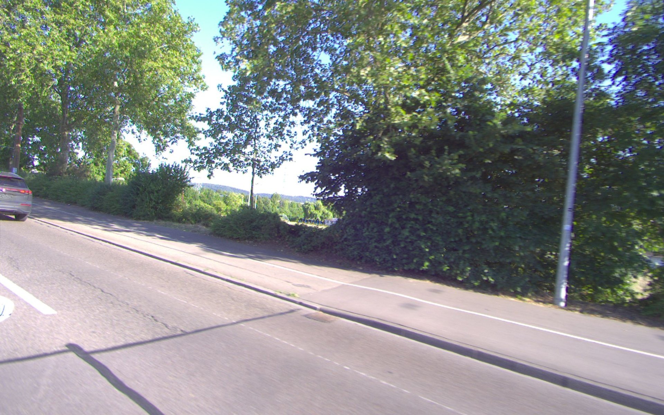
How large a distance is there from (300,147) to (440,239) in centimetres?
574

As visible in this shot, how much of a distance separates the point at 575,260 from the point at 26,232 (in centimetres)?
1523

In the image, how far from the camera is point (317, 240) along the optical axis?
11.4 meters

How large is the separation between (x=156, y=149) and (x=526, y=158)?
24206 mm

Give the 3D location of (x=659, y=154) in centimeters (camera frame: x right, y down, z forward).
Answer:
(659, -122, 690)

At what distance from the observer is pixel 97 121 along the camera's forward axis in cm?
2367

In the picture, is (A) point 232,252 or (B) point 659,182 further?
(A) point 232,252

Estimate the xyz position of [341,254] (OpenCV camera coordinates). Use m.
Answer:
(0.25, 1.12, 10.72)

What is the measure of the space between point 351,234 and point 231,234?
475 centimetres

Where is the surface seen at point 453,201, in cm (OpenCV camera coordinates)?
(321, -39, 909)

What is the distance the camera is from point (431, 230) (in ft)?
30.7

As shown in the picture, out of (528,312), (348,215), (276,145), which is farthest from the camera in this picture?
(276,145)

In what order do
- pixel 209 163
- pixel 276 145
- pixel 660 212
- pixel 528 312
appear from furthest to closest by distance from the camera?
1. pixel 209 163
2. pixel 276 145
3. pixel 660 212
4. pixel 528 312

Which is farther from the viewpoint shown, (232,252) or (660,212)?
(232,252)

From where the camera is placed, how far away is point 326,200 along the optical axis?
10.8 m

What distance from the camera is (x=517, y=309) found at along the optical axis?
7.12 metres

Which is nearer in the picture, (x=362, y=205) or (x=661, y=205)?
(x=661, y=205)

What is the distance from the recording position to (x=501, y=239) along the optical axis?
8.60m

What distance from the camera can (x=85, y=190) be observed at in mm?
21363

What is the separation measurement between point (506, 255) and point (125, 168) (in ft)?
155

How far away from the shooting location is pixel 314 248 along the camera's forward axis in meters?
11.7

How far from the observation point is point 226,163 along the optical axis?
1508 centimetres

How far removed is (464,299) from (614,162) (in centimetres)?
463
